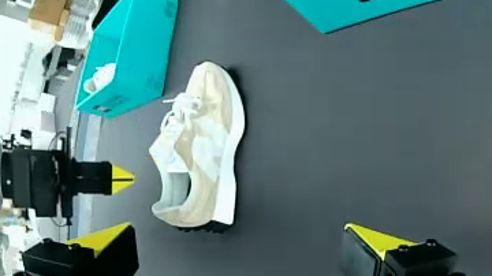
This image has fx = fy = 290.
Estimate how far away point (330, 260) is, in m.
0.32
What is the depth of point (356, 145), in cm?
33.3
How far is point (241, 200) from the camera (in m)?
0.45
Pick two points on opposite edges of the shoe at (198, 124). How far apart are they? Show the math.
Physical span ≈ 27.6 cm
Edge pixels: (187, 228), (205, 62)
Apparent span = √((205 − 187)² + (228 − 62)²) = 167 px
